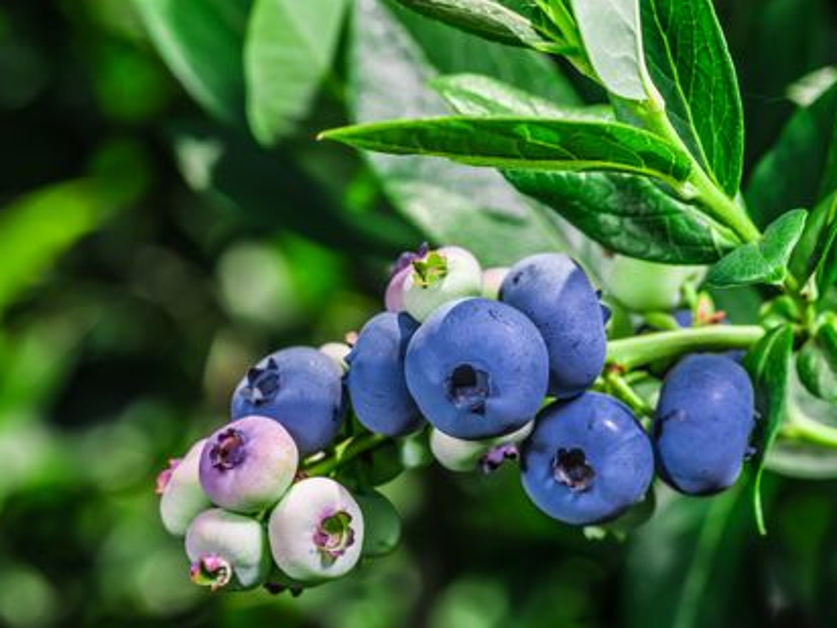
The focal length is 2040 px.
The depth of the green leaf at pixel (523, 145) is 0.22 m.
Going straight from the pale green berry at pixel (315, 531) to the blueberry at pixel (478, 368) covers 0.03 m.
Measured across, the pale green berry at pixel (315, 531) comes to 0.01 m.
